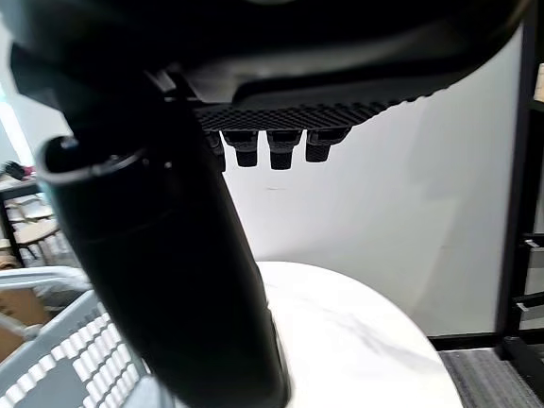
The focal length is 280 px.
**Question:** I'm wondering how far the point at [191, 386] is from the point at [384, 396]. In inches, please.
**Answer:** 16.5 inches

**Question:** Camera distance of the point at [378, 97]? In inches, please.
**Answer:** 2.8 inches

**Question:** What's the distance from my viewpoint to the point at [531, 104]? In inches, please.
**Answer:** 23.5 inches

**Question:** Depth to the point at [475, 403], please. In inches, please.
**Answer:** 27.0 inches

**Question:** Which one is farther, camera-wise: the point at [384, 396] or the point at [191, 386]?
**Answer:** the point at [384, 396]

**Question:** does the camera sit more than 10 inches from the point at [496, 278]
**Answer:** yes

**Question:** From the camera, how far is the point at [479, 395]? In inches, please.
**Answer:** 27.7 inches

